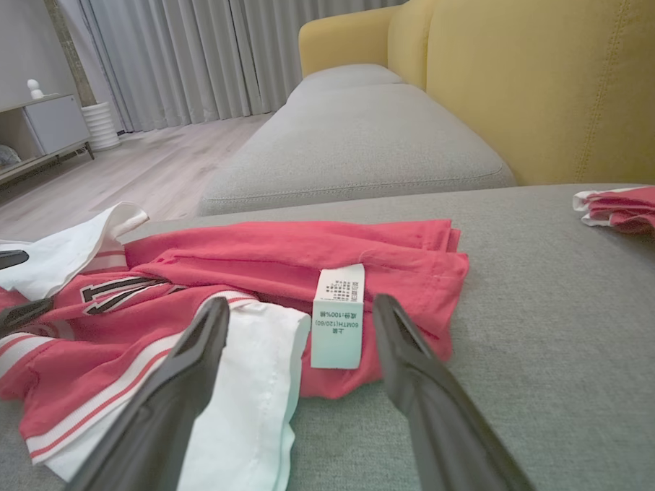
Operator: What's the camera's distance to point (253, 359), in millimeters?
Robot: 173 millimeters
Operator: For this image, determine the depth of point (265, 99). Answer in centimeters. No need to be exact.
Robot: 349 centimeters
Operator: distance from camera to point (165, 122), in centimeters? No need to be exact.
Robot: 360 centimeters
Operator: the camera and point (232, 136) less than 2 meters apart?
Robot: no
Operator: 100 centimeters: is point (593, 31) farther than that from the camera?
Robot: no
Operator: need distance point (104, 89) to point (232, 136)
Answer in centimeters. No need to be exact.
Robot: 171 centimeters
